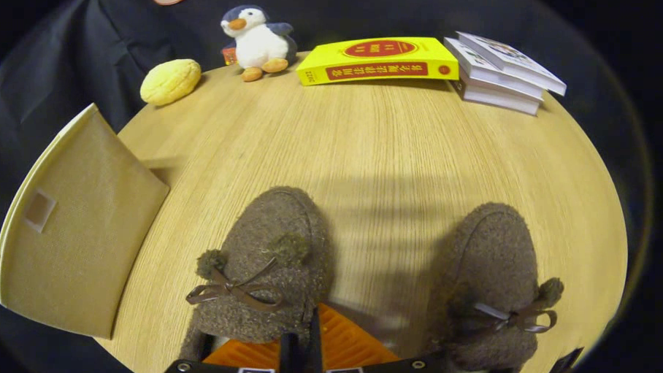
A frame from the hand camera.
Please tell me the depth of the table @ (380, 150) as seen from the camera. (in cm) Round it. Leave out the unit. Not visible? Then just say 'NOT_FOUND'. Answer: 27
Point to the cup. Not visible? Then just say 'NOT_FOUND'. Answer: NOT_FOUND
